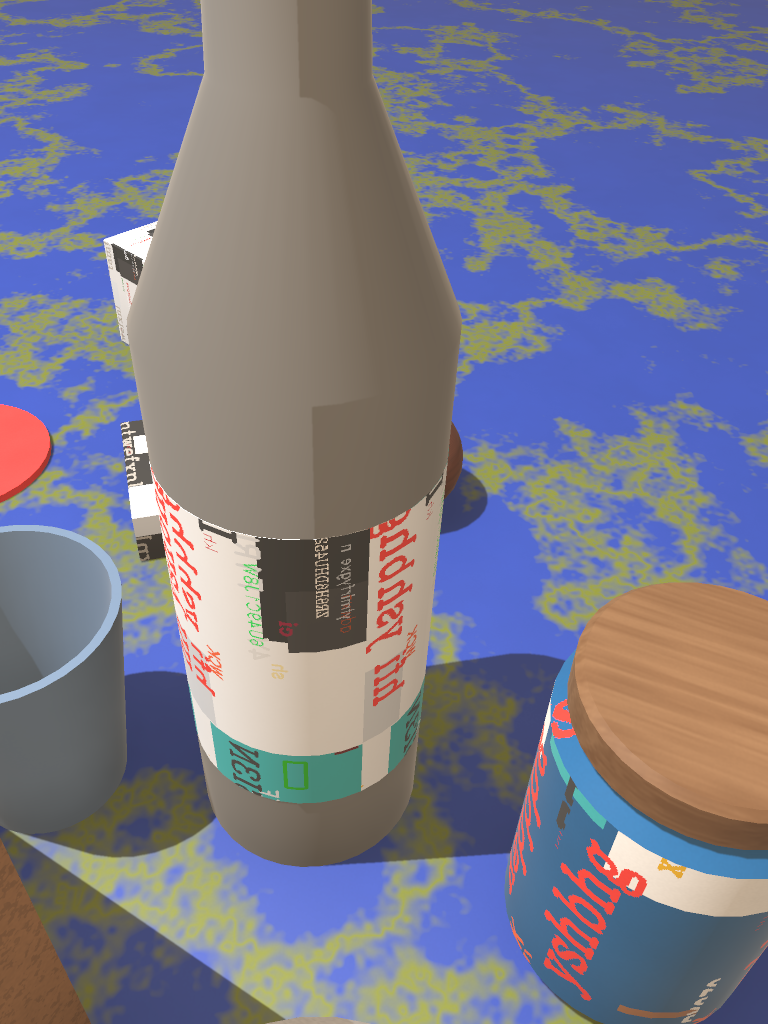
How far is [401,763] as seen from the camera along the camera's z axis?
0.933ft

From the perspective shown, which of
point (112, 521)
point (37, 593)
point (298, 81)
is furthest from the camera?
point (112, 521)

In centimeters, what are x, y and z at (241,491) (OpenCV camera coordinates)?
(-3.1, -0.4, 19.0)

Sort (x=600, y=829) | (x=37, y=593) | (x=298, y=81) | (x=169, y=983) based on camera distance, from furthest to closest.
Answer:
(x=37, y=593)
(x=169, y=983)
(x=600, y=829)
(x=298, y=81)

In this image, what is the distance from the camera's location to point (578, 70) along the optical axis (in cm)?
104.9

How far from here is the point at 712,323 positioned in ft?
1.939

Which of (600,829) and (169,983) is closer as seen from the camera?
(600,829)

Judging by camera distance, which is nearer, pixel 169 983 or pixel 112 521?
pixel 169 983

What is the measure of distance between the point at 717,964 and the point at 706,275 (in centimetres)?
53.2

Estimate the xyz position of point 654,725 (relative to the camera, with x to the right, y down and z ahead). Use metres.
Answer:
(0.061, 0.049, 0.200)

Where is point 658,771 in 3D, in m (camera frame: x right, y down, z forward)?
(0.060, 0.056, 0.191)

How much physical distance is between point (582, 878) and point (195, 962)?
12.7cm

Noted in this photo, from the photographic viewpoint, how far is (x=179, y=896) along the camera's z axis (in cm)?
28.7

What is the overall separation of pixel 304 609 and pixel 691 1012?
0.531 feet

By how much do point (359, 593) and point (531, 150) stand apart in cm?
73.2

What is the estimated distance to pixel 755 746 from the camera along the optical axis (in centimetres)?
19.7

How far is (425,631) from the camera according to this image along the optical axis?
253mm

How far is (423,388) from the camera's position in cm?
18.6

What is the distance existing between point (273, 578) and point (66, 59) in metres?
1.017

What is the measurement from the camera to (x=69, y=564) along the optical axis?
0.969 ft

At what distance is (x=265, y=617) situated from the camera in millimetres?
215

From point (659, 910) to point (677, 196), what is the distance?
27.02 inches

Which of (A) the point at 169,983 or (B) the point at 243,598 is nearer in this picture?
(B) the point at 243,598
